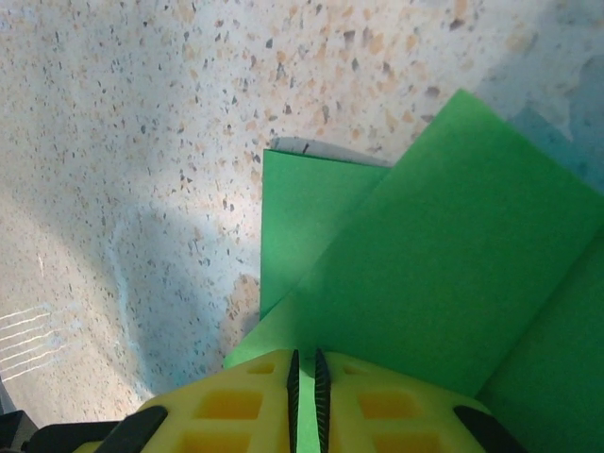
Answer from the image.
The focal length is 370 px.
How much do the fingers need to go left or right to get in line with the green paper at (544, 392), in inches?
Right by 1.5 inches
